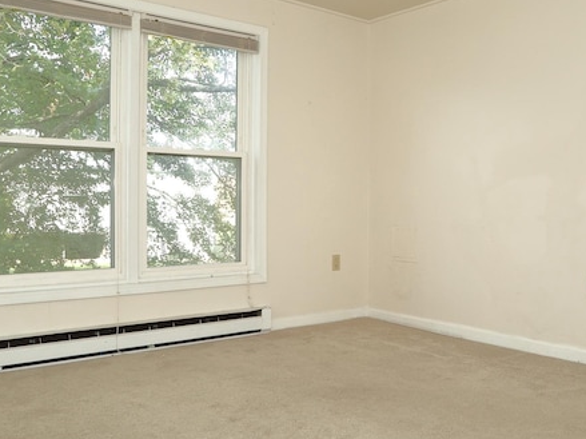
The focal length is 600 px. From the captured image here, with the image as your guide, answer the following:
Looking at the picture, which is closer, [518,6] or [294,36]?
[518,6]

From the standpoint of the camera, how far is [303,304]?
14.8 ft

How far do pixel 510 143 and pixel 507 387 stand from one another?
1.62m

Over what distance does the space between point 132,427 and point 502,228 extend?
2.55 m

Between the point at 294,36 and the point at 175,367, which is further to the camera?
the point at 294,36

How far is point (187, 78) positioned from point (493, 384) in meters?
2.70

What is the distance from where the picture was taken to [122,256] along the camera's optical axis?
3777 millimetres

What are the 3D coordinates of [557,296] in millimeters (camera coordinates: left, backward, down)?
(-1604, -3536, 470)

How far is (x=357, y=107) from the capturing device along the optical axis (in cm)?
483

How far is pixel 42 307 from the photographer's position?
3.49 meters

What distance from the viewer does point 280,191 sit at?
4402mm

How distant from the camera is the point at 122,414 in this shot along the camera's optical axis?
8.61 feet

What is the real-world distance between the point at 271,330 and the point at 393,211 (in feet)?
4.32

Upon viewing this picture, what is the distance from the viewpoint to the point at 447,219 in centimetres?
421

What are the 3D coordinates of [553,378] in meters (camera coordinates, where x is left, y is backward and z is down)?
(-1.38, -3.09, 0.84)

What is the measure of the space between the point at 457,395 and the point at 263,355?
1.25 m

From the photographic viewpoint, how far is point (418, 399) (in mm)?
2768

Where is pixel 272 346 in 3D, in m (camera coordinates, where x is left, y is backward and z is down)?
(0.12, -3.86, 0.81)

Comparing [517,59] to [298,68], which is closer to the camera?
[517,59]

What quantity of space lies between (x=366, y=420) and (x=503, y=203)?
6.38ft

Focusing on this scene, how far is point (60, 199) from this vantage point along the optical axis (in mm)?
3586
